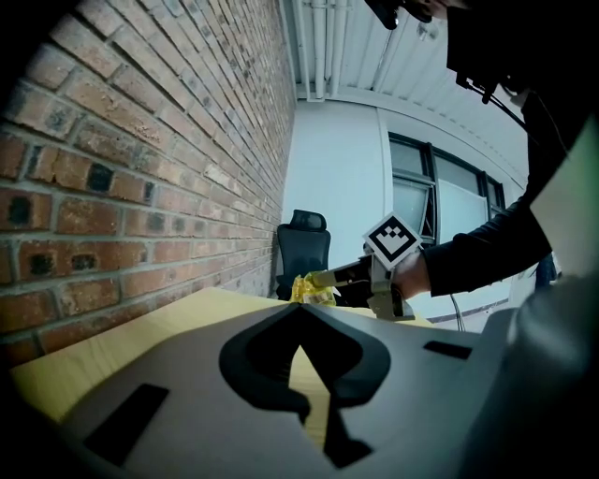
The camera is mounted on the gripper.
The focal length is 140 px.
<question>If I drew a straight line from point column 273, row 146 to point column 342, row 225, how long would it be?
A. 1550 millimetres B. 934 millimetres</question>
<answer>B. 934 millimetres</answer>
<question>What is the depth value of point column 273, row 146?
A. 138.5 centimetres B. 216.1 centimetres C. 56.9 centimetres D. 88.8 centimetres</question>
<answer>D. 88.8 centimetres</answer>
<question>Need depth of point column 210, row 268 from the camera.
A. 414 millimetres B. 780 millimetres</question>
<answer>A. 414 millimetres</answer>
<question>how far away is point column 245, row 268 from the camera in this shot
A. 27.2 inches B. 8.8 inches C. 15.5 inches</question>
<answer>A. 27.2 inches</answer>
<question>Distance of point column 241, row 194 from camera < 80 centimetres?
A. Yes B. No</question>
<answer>A. Yes</answer>
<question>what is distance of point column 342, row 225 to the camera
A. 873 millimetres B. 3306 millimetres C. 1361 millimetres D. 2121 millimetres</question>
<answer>C. 1361 millimetres</answer>
